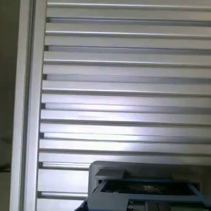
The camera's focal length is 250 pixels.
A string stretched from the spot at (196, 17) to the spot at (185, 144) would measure 17 centimetres.
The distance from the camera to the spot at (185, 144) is 31 centimetres.
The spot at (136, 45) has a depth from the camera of 33 centimetres.
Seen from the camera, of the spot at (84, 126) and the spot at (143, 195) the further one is the spot at (84, 126).
